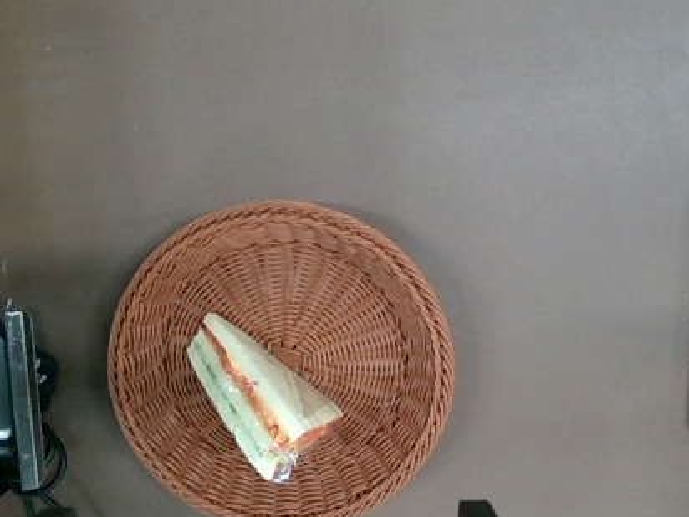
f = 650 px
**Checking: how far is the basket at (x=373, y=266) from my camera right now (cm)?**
55.5 centimetres

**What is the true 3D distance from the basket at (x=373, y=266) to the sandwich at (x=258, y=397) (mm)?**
146 millimetres

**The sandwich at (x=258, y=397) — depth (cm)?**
50.8 centimetres

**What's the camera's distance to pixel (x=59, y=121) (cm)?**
56.8 centimetres

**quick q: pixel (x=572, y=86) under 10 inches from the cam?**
nope

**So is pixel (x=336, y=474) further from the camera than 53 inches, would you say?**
nope

